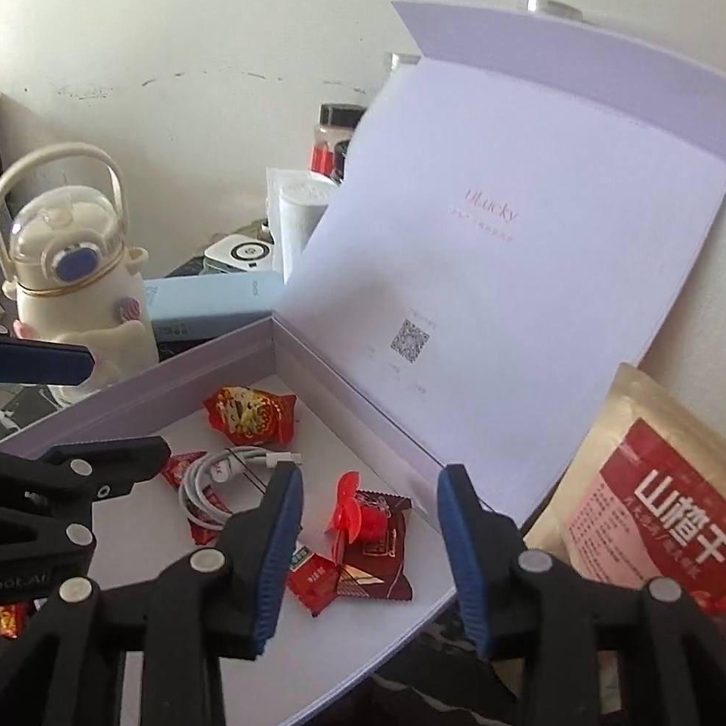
Question: Suppose the lens faces south horizontally: is the box lid more to the west or east of the image centre?
Answer: west

Question: If you average the pixel positions of the box lid and the red snack packet @ (250, 416), is the result to the left or right of the box lid?
Answer: left

Question: Photographed from the same distance, which would take up more pixels in the image, the box lid or the red snack packet @ (250, 416)?
Answer: the box lid

Question: If you swept your gaze across the photo from one side edge to the other, which edge, left or right, should you start from to reach the red snack packet @ (250, 416) as late as possible?
Answer: right

